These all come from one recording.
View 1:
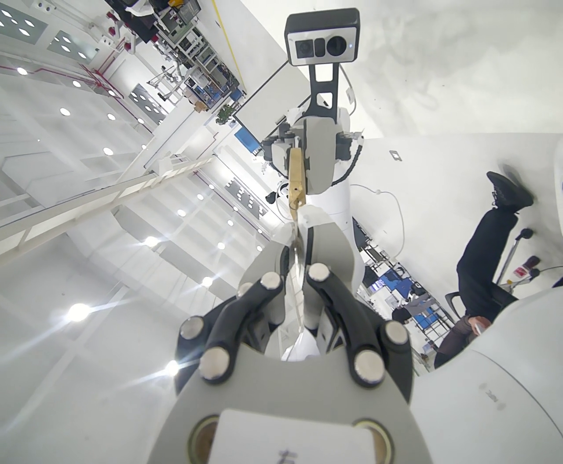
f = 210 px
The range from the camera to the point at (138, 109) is 18.1 ft.
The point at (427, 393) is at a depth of 1.0 ft.
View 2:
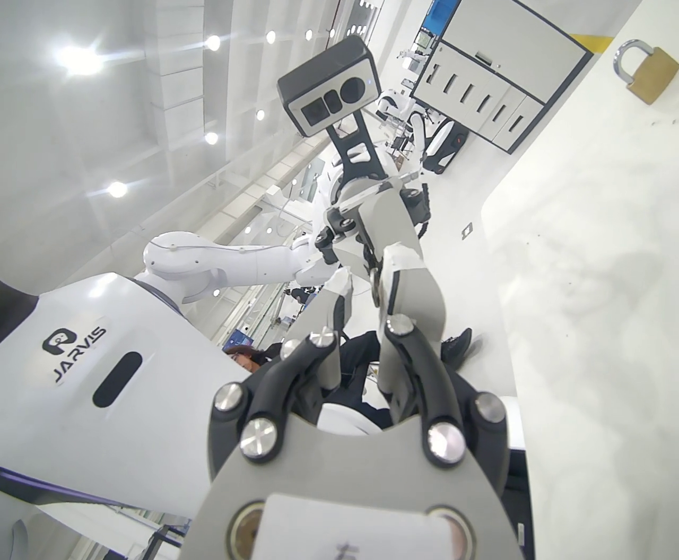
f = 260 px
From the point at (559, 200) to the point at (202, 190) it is 15.6 ft.
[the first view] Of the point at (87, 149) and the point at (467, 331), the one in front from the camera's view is the point at (467, 331).
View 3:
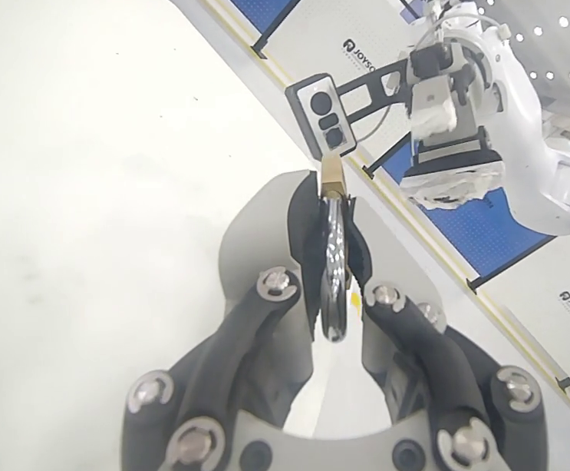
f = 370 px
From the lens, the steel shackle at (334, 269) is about 0.4 ft away.
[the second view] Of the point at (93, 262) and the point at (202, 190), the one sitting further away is the point at (202, 190).
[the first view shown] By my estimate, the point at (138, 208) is 13.6 ft from the camera.
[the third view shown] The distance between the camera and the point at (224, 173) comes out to 1.6 ft.
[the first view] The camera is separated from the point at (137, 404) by 8.5 ft.
